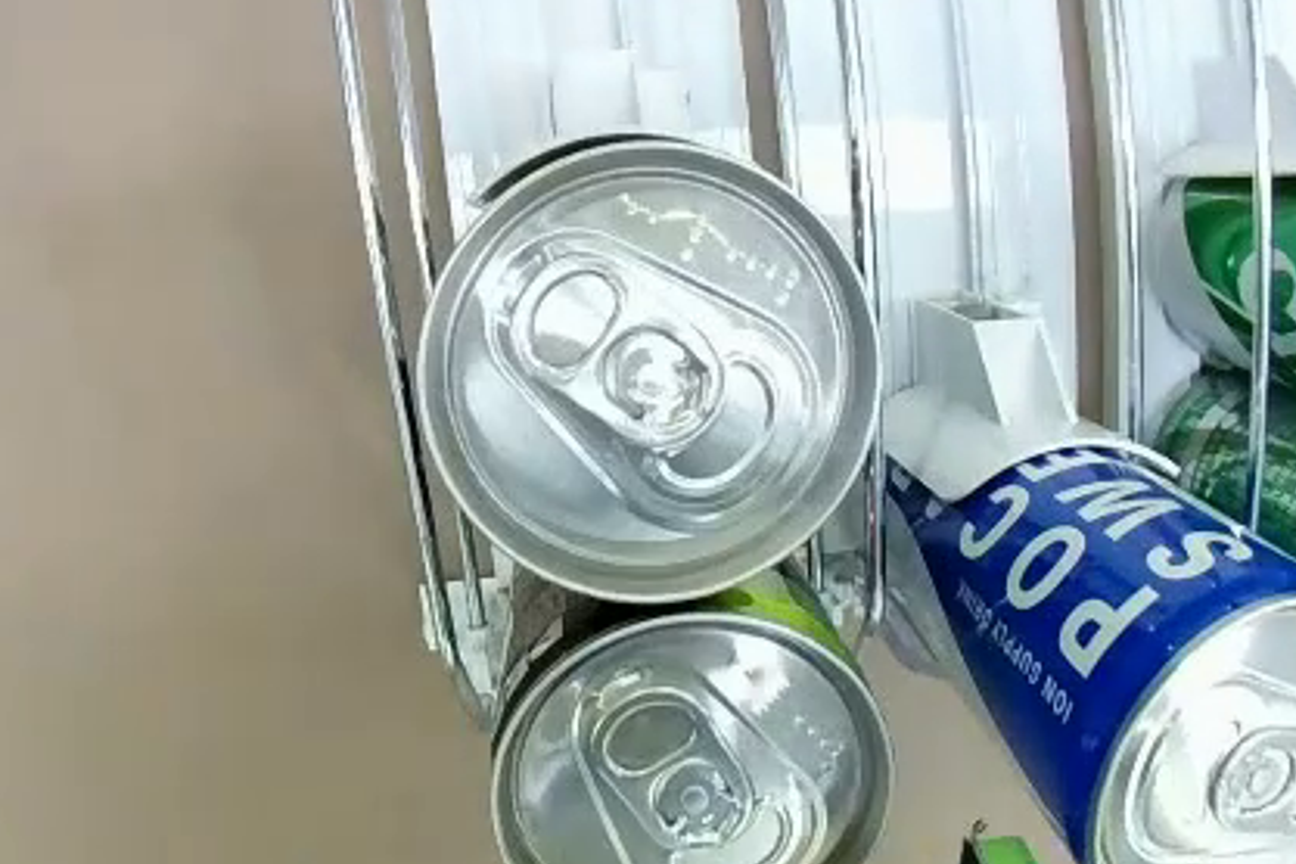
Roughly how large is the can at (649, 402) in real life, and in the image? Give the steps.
True span ≈ 5.2 cm
Edge pixels: (649, 138), (649, 601)
Span in pixels = 601 - 138 = 463 px
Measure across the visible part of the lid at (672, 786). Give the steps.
True span ≈ 5.1 cm
Edge pixels: (495, 786), (887, 786)
Span in pixels = 887 - 495 = 392 px
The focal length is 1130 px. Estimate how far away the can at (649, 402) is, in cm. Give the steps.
Distance = focal length * true span / span in pixels = 1130 * 5.2 / 463 = 12.7 cm
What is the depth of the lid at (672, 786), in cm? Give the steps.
Distance = focal length * true span / span in pixels = 1130 * 5.1 / 392 = 14.7 cm
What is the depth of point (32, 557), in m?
0.26
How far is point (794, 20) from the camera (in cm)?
21.5
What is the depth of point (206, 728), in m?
0.28
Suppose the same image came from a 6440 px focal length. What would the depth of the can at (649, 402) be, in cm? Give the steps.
Distance = focal length * true span / span in pixels = 6440 * 5.2 / 463 = 72.3 cm
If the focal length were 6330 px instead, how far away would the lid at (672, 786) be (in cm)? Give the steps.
Distance = focal length * true span / span in pixels = 6330 * 5.1 / 392 = 82.4 cm
